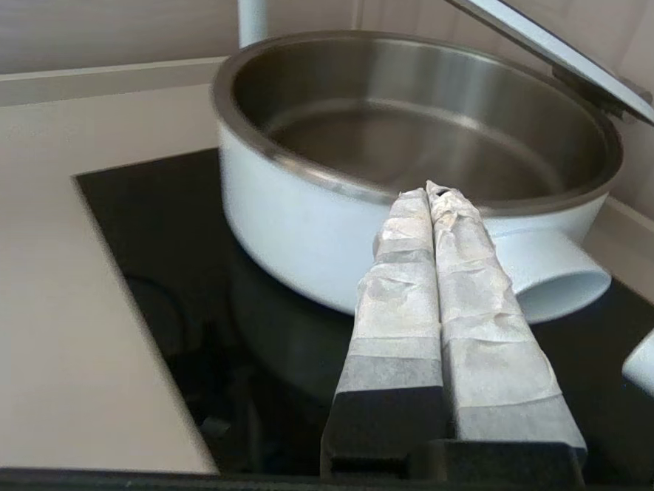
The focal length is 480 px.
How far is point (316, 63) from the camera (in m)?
0.49
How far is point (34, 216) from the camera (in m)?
0.37
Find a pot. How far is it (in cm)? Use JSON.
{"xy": [364, 112], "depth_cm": 52.1}
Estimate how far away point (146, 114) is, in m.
0.52
